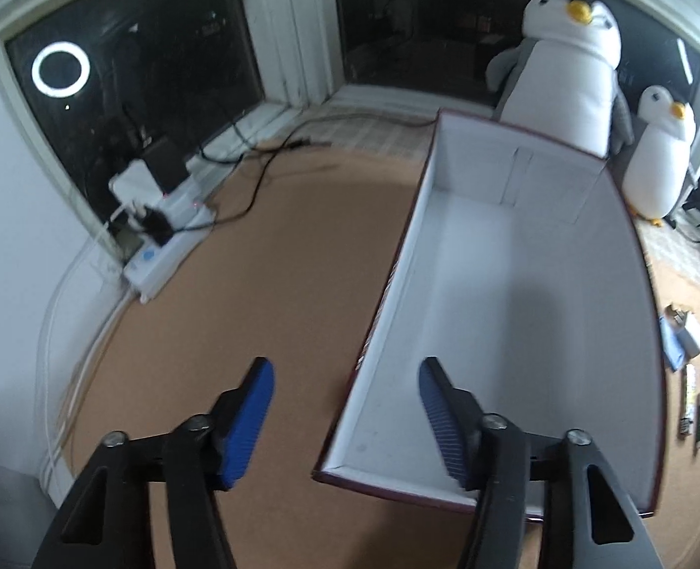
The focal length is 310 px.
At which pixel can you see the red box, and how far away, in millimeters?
[516, 302], 242 millimeters

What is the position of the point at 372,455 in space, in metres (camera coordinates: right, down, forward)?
(0.015, 0.119, 0.187)

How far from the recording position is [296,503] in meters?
0.17

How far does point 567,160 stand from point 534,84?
11.7cm

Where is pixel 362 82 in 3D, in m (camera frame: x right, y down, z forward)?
(0.024, -0.375, 0.478)

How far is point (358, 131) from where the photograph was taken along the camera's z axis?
41.8 centimetres

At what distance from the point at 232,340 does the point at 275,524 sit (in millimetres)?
156

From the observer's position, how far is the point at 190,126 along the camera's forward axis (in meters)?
0.35

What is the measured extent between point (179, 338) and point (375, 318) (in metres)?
0.21

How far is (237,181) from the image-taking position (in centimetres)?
37.1

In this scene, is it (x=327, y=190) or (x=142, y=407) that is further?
(x=327, y=190)

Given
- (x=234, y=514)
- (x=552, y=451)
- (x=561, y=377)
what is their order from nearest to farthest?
(x=552, y=451) → (x=234, y=514) → (x=561, y=377)

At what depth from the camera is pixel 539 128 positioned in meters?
0.28

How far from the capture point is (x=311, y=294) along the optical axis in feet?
0.87

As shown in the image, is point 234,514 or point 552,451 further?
point 234,514

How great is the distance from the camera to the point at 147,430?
0.659 ft

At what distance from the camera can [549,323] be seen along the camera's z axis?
0.745 feet

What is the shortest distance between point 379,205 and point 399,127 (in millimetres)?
190
